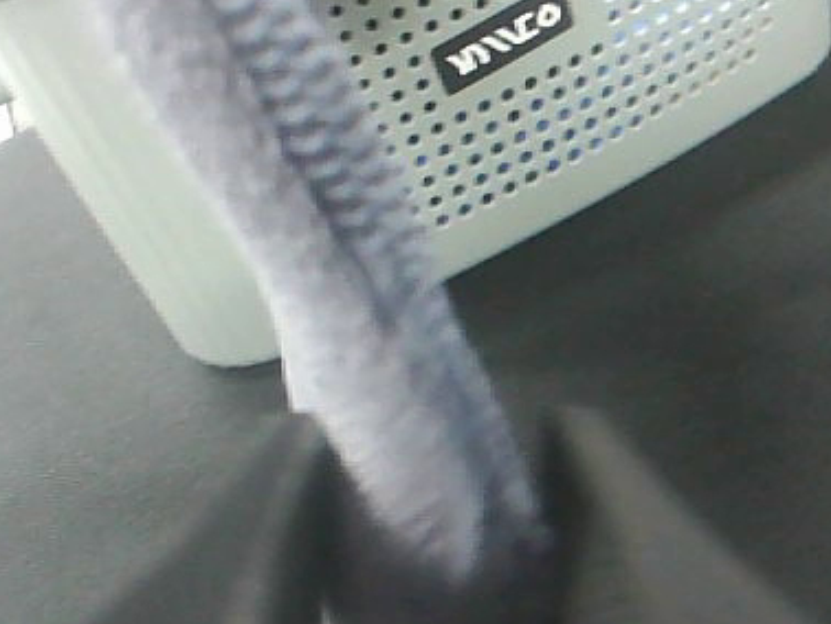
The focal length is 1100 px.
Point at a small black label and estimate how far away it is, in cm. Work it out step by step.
Location: (486, 47)
Opposite edges: (440, 74), (569, 2)
Apparent span = √((569 - 440)² + (74 - 2)²) = 148 px
Real span ≈ 5.1 cm
Distance from the camera = focal length · real span / apparent span = 1100 · 5.1 / 148 = 37.9 cm
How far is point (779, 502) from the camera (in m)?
0.32
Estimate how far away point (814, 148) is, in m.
0.44
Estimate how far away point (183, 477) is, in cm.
39.8
